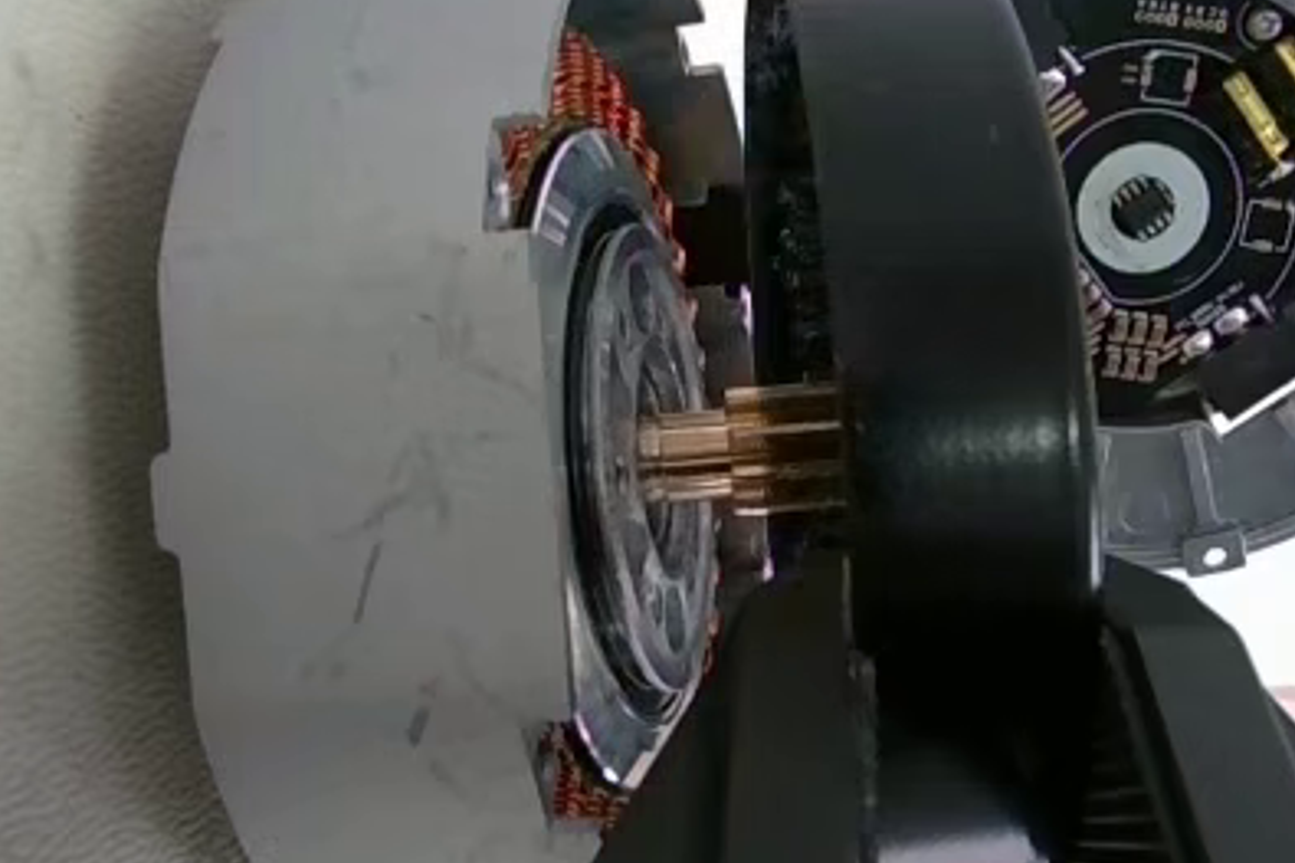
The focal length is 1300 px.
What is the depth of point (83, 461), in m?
0.08
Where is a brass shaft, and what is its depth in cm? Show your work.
Position in the image: (762, 457)
Edge pixels: (736, 392), (745, 513)
Span in the image = sqrt((745 - 736)^2 + (513 - 392)^2) = 121 px
True span ≈ 1.0 cm
Depth = focal length * true span / span in the image = 1300 * 1.0 / 121 = 10.7 cm
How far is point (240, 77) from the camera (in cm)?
9.2
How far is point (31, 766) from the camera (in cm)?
7.7
